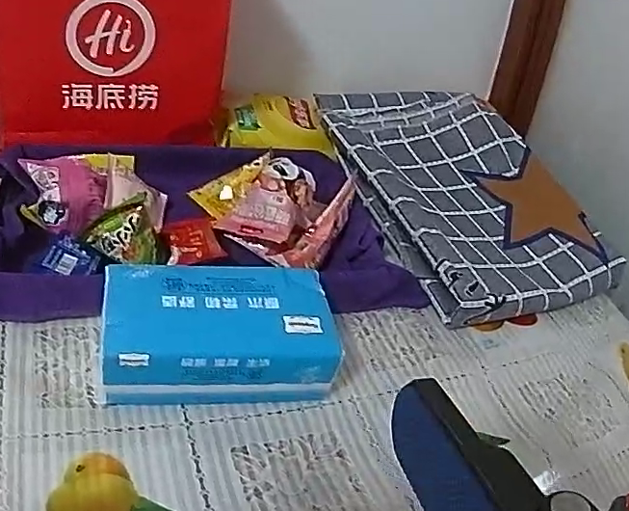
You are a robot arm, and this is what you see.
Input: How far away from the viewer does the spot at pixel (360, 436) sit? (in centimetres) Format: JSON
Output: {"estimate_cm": 39.6}
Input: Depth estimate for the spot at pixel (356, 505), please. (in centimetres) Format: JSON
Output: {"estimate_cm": 34.5}
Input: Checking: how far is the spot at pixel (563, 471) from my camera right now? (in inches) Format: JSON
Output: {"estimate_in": 15.6}
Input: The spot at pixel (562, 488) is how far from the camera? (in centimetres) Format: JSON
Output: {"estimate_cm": 38.5}
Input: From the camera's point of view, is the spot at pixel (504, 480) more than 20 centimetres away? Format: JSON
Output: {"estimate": false}
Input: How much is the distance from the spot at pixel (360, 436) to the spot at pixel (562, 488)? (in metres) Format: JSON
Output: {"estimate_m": 0.160}
